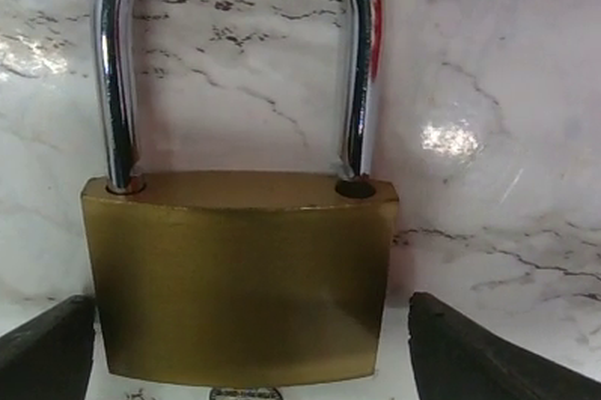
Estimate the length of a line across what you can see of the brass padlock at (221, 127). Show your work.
Actual size ≈ 5.6 cm
Edges: (104, 127), (375, 127)
Size in the image = 375 − 104 = 271 px
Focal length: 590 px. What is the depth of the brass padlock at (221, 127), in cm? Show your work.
Distance from the camera = focal length × actual size / size in the image = 590 × 5.6 / 271 = 12.2 cm
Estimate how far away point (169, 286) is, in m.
0.13
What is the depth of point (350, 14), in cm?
11.5
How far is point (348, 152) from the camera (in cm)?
12.8
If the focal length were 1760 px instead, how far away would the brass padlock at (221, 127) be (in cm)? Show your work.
Distance from the camera = focal length × actual size / size in the image = 1760 × 5.6 / 271 = 36.4 cm
